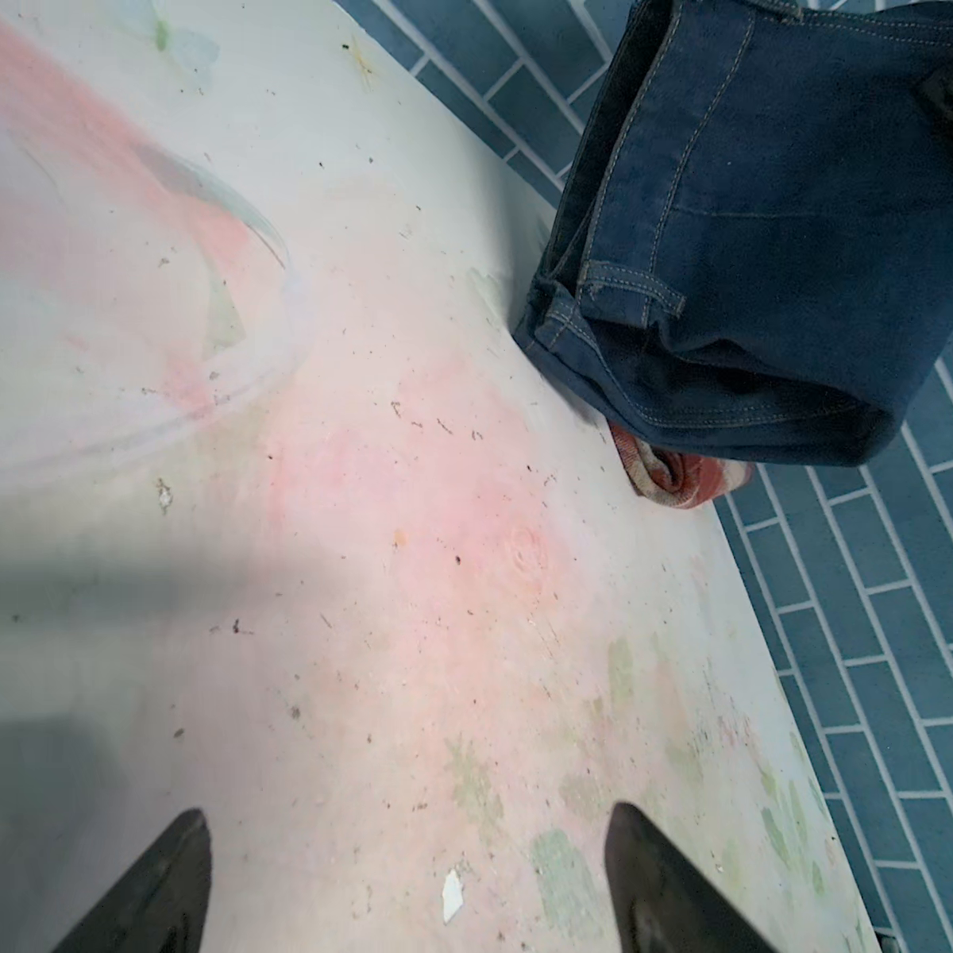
the dark blue denim skirt located at (777, 247) distance along gripper axis = 0.264 meters
horizontal and vertical TCP correction for the dark blue denim skirt located at (777, 247) = 0.211 meters right, then 0.082 meters up
